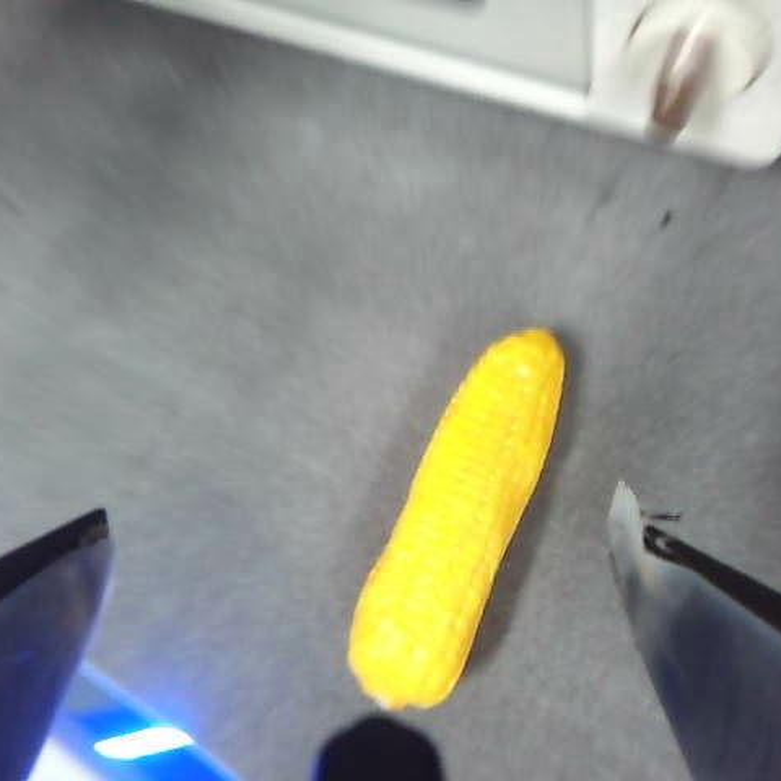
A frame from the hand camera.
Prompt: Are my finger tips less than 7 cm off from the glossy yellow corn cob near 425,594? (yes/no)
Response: No

